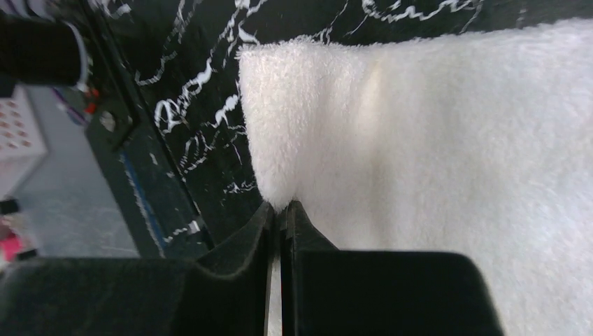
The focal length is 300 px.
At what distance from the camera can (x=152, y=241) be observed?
32.0 centimetres

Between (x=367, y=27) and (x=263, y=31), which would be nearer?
(x=367, y=27)

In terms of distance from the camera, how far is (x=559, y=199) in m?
0.11

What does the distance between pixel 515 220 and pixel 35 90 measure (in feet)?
1.88

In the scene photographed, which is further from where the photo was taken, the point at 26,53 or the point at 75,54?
the point at 75,54

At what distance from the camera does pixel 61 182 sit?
44.2cm

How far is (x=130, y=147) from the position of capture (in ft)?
1.02

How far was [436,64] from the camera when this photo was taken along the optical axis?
131 millimetres

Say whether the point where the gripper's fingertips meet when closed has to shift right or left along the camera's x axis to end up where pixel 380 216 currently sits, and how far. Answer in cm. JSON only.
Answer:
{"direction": "right", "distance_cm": 5.2}

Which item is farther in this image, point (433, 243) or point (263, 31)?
point (263, 31)

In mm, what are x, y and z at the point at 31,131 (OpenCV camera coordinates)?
(-385, -57, 434)

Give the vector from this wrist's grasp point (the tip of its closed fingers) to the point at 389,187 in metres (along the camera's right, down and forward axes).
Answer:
(0.055, -0.009, 0.002)

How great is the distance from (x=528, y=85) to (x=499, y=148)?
0.083 ft

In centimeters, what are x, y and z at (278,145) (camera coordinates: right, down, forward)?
(-0.8, -1.1, 13.7)

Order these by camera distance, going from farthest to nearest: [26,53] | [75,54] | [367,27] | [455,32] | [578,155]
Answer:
1. [75,54]
2. [26,53]
3. [367,27]
4. [455,32]
5. [578,155]

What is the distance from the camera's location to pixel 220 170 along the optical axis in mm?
241

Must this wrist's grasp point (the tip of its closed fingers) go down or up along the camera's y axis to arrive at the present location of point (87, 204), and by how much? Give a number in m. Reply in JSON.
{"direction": "down", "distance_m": 0.028}

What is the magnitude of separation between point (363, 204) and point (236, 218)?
0.12 metres

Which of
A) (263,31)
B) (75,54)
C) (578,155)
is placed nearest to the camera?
(578,155)

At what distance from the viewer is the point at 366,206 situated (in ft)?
0.53

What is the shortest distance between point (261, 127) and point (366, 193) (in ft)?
0.22

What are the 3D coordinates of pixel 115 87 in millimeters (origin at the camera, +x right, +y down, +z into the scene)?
(-178, -82, 295)

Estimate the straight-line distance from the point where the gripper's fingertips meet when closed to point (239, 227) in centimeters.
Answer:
10.3

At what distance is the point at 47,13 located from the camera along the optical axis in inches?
13.48

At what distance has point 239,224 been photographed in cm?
24.0

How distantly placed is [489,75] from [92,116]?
376 millimetres

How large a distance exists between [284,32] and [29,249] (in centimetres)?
72.3
